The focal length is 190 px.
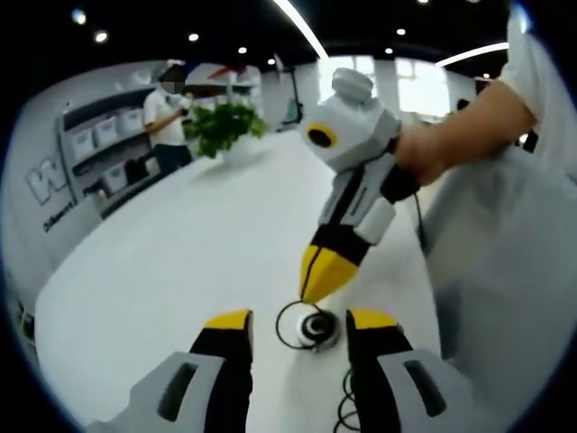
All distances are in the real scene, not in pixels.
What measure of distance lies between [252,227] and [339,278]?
0.796 feet

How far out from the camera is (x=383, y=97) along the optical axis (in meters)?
3.566

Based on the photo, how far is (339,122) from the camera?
5.19 inches

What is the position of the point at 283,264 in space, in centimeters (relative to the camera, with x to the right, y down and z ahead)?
(-1.6, 5.8, 25.9)

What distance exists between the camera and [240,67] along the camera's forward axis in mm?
2970

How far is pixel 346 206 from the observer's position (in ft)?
0.544

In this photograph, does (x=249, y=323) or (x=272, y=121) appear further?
(x=272, y=121)

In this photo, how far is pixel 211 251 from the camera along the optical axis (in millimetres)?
304

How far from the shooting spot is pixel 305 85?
159.25 inches

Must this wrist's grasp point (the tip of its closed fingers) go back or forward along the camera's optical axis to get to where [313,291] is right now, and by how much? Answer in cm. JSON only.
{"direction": "forward", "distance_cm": 2.3}

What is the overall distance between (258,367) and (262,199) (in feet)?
1.195

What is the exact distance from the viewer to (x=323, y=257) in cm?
14.3

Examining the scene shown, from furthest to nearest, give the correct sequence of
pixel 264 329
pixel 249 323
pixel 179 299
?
1. pixel 179 299
2. pixel 264 329
3. pixel 249 323

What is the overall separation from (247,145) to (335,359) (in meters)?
0.811

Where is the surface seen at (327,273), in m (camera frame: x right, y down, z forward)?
(0.024, 0.037, 0.135)

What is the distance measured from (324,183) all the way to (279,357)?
410mm

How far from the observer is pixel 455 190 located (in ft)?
0.682

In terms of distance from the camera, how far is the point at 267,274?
0.247 m

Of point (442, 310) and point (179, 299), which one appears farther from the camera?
point (179, 299)

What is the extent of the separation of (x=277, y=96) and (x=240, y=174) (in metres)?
4.631

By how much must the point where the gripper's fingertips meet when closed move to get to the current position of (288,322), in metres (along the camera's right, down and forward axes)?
(-0.011, 0.048, 0.068)

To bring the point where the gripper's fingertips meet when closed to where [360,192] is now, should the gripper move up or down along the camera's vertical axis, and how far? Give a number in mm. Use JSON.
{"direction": "up", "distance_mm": 82}

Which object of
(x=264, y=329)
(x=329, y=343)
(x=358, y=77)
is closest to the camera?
(x=358, y=77)

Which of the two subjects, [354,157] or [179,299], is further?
[179,299]

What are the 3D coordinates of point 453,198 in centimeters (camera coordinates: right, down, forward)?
(23.6, -3.6, 21.1)

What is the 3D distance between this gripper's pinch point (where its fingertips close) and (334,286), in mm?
36

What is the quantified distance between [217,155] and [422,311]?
4.399 ft
